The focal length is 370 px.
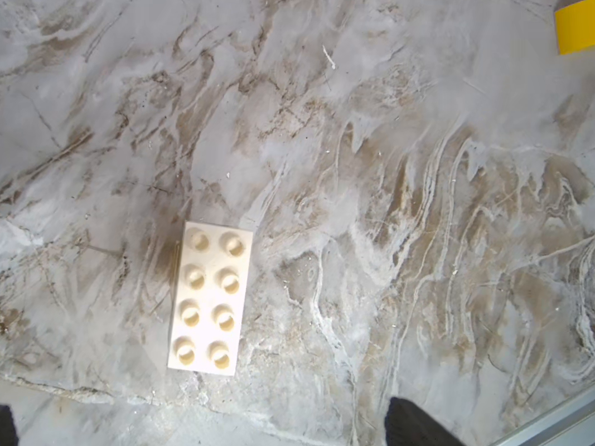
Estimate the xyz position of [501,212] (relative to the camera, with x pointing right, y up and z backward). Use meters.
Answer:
(0.150, 0.009, -0.341)

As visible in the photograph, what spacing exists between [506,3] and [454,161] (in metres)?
0.12

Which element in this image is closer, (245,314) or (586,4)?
(245,314)

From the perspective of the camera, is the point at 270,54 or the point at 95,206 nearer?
the point at 95,206

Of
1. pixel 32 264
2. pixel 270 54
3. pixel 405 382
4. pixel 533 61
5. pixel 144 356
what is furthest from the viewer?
pixel 533 61

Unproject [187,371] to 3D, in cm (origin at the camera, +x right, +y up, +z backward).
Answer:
(-7.9, -10.0, -26.2)

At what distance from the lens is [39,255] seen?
223mm

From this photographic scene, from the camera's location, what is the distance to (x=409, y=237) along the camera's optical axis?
0.32m

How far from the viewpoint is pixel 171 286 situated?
255mm

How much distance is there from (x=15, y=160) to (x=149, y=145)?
9.2cm

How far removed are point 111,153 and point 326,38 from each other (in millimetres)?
176

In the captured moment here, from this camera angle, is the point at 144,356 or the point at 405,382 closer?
the point at 144,356

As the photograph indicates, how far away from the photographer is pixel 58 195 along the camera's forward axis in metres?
0.23

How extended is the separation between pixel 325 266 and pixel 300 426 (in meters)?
0.11

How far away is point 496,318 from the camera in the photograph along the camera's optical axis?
34.4 cm

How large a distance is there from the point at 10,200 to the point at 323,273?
22.8 cm

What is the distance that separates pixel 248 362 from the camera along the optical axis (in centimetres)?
27.8

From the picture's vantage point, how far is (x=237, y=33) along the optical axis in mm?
265

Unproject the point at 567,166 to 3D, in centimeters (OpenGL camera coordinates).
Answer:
(20.2, 4.3, -35.9)

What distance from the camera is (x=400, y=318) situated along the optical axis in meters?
0.32

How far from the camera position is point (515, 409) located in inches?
13.88

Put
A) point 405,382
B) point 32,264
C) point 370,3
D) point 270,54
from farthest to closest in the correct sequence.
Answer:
point 405,382 → point 370,3 → point 270,54 → point 32,264

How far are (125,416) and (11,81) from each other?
0.23 metres
